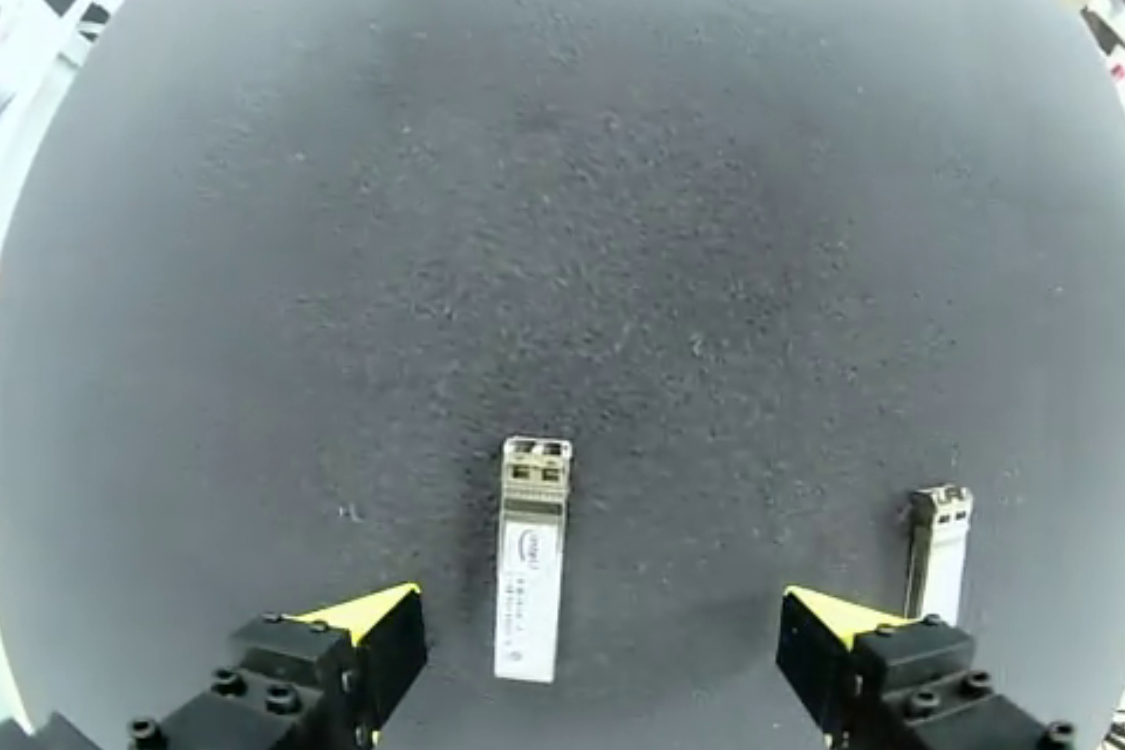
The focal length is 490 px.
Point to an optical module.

column 533, row 556

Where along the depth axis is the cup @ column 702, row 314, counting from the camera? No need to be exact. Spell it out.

cup not found

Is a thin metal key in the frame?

no

